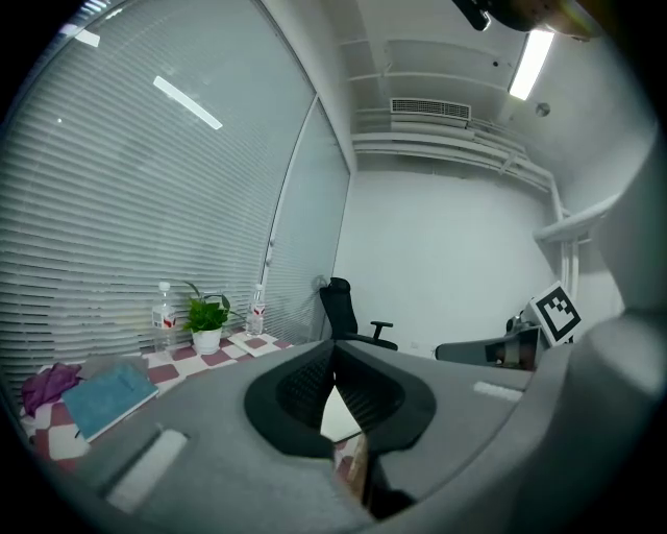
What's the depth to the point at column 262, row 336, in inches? 24.7in.
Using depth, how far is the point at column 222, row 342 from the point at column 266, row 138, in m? 0.935m.
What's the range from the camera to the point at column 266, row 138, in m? 0.616m.
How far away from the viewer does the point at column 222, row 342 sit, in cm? 49.2cm.
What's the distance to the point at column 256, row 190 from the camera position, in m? 0.658m.
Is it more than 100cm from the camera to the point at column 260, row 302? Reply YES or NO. NO.
